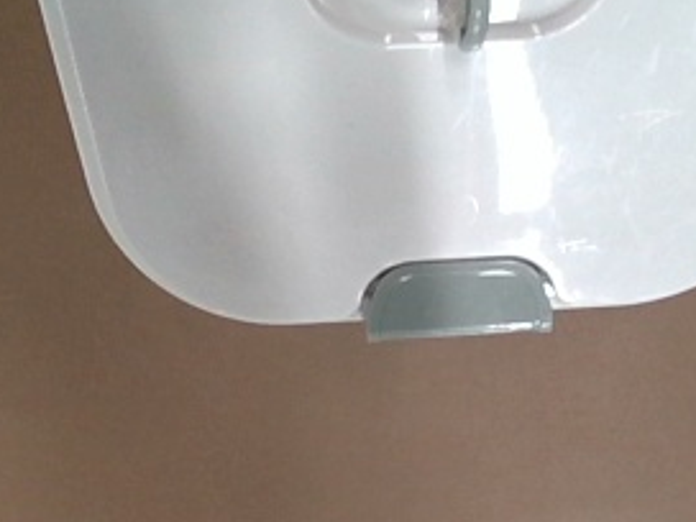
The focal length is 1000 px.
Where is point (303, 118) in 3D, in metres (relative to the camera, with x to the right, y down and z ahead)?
(-0.013, -0.042, 0.307)

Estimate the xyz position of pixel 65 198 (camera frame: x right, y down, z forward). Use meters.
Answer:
(-0.139, -0.030, 0.495)

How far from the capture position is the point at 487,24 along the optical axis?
11.16 inches

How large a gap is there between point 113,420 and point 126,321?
73mm

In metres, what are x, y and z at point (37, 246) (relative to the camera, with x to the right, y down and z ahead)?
(-0.158, -0.006, 0.509)

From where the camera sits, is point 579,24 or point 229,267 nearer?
point 579,24

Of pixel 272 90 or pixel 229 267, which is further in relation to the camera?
pixel 229 267

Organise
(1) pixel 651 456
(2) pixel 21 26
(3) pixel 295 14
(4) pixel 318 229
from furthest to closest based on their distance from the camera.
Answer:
1. (1) pixel 651 456
2. (2) pixel 21 26
3. (4) pixel 318 229
4. (3) pixel 295 14

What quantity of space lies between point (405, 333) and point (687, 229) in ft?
0.326

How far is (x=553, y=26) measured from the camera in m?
0.295

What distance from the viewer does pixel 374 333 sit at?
0.342 meters

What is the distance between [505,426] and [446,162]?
29.8 cm

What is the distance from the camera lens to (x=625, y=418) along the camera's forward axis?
22.62 inches

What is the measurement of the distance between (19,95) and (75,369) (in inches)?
6.29

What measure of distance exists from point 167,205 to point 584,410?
333 mm

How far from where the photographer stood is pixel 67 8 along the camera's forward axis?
11.44 inches

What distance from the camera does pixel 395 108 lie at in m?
0.306

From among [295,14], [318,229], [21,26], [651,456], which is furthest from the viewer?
[651,456]

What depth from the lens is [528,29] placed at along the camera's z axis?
0.969ft

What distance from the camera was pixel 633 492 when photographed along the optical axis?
60.7cm

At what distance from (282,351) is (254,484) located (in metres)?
0.104

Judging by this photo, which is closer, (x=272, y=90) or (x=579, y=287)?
(x=272, y=90)

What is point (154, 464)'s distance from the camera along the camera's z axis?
591 mm
